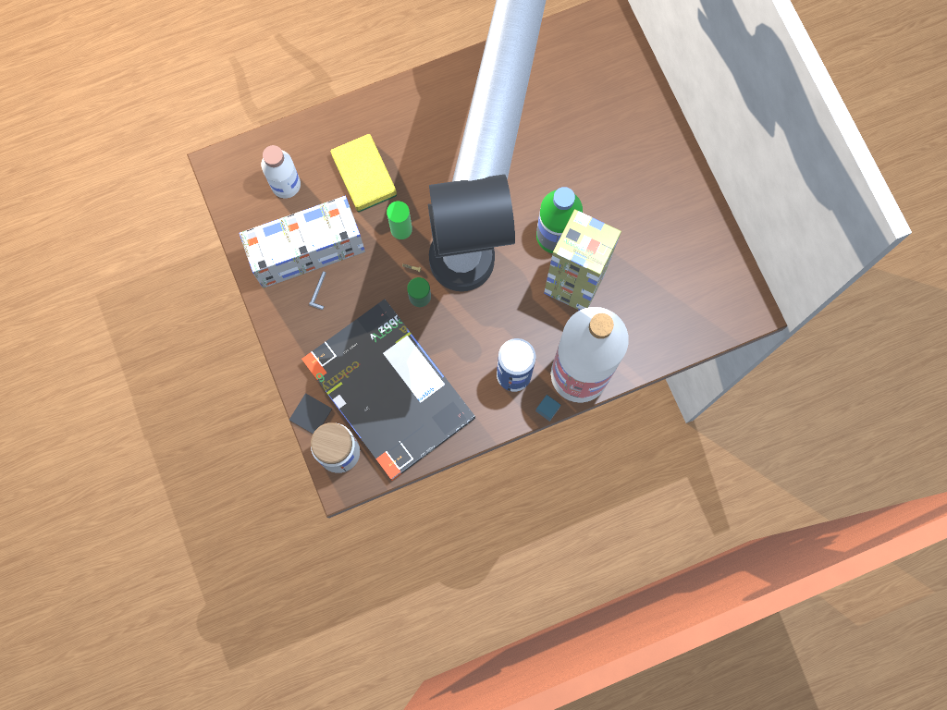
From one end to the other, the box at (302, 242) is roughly 0.17 m.
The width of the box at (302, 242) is 0.09 m.
